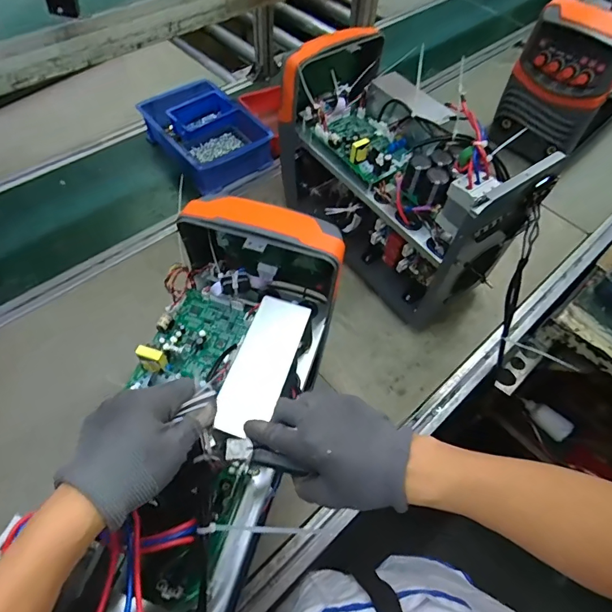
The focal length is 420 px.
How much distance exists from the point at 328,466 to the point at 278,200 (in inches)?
31.14

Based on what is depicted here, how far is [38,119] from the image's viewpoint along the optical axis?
114.8cm

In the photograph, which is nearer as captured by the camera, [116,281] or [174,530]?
[174,530]

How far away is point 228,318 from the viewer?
1.749 ft

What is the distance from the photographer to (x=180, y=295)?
52.6cm

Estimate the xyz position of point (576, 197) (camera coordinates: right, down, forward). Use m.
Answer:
(0.710, -0.285, 1.102)

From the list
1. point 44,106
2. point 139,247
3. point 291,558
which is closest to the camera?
point 291,558

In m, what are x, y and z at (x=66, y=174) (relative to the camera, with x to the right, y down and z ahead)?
(-0.555, -0.305, 0.974)

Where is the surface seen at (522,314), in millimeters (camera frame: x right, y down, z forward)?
(444, 17, 859)

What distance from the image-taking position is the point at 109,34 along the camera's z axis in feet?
2.013

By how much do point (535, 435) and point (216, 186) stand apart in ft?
3.465

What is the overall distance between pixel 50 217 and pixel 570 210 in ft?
4.222

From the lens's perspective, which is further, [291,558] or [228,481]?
[291,558]

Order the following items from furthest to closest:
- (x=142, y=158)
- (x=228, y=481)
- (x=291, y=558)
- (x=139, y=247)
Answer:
(x=142, y=158), (x=139, y=247), (x=291, y=558), (x=228, y=481)

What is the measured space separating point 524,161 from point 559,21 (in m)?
0.359

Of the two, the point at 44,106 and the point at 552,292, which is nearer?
the point at 552,292

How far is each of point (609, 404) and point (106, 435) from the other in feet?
4.016

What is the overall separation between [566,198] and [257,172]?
32.30 inches

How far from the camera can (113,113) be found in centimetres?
121.6

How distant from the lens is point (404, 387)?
746 millimetres

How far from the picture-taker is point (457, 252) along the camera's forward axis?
605 millimetres

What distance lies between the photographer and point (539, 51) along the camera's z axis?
0.886 meters

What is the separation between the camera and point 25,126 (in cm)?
113.8
